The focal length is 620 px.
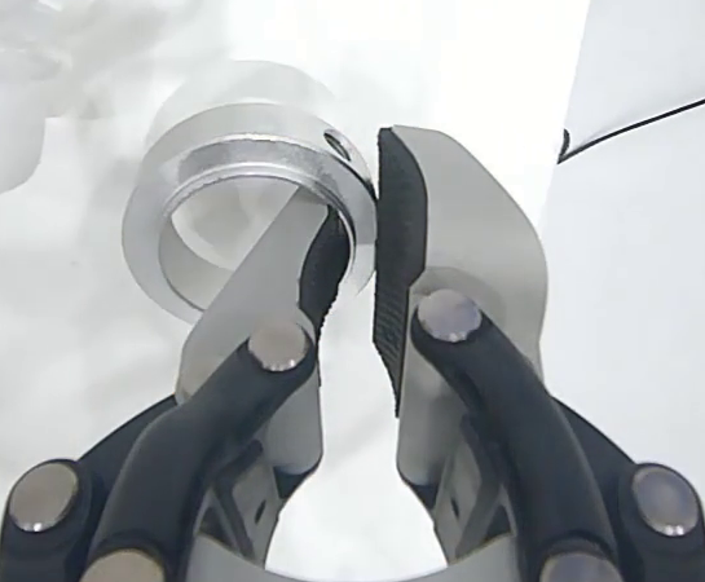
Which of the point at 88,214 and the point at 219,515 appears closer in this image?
the point at 219,515

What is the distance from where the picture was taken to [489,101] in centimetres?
13.9

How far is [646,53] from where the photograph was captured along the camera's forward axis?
75.4 cm

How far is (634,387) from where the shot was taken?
101.5cm

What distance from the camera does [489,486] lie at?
3.12 inches

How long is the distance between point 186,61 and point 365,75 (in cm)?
3.8

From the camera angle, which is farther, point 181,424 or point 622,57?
point 622,57

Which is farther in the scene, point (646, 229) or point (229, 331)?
point (646, 229)

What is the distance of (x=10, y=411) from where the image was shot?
16.5 centimetres

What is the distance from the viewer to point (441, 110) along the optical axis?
139 millimetres

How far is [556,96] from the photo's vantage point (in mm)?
141

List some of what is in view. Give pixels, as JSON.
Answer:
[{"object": "metal ring", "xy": [221, 188]}]

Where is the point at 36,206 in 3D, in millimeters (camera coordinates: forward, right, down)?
(138, -68, -17)

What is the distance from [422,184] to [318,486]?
0.117 metres

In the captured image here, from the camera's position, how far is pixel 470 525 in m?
0.085

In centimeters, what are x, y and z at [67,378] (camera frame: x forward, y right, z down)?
(16.3, -6.8, 2.1)

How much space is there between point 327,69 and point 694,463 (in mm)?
1202

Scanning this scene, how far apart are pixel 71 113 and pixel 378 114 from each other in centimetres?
6.4
